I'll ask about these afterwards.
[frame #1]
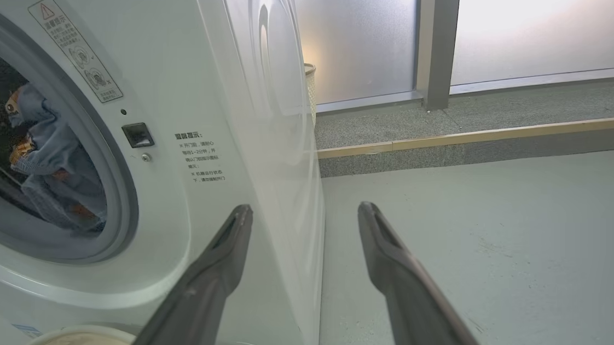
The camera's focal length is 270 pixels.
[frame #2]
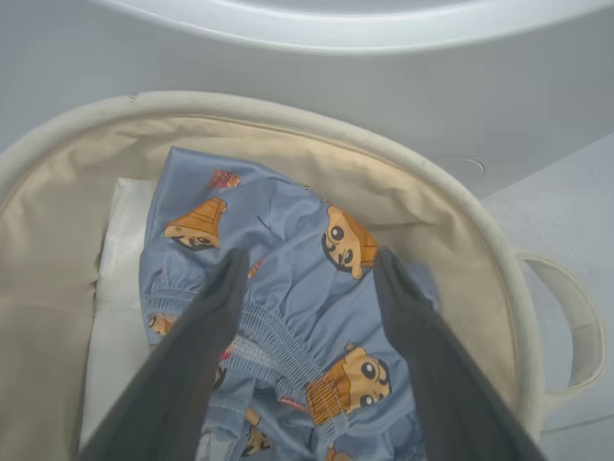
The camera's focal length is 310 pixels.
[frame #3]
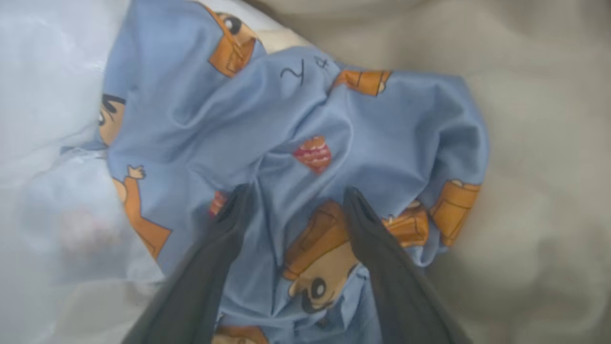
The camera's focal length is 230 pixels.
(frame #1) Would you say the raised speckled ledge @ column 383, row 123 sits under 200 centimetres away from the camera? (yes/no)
yes
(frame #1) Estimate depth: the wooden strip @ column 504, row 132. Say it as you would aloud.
eighty-six centimetres
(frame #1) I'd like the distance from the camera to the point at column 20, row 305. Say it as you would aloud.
forty-two centimetres
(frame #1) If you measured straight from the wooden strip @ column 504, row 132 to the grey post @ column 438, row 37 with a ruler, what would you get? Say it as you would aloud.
thirty-nine centimetres
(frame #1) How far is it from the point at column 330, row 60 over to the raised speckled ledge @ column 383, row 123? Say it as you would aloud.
thirty-three centimetres
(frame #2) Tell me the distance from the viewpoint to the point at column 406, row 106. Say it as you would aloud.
nineteen centimetres
